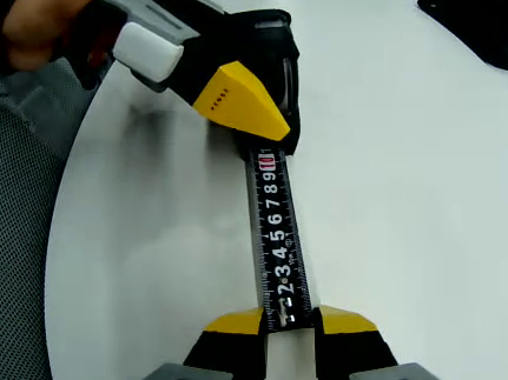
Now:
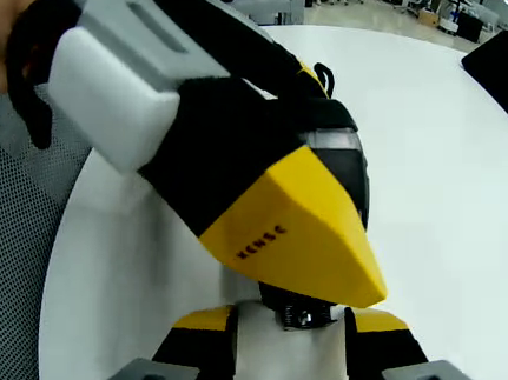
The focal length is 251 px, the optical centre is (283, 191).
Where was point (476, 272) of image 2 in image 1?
[423, 140]
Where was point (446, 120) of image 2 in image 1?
[392, 41]
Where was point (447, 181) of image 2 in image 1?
[389, 79]
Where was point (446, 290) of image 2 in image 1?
[392, 148]
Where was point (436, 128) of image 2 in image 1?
[382, 46]
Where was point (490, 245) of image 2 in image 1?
[436, 123]
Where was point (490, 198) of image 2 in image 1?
[435, 92]
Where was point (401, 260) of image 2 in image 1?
[347, 126]
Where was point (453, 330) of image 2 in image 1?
[405, 180]
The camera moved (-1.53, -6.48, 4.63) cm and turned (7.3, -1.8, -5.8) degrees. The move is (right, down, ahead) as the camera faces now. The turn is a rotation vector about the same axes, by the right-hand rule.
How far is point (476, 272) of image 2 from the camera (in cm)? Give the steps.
Match in image 1: (423, 140)
Lens distortion: too large to triangulate
Depth ≈ 13.2 cm
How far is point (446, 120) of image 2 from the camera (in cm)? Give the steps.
Match in image 1: (392, 41)
Lens distortion: too large to triangulate
Depth ≈ 23.1 cm
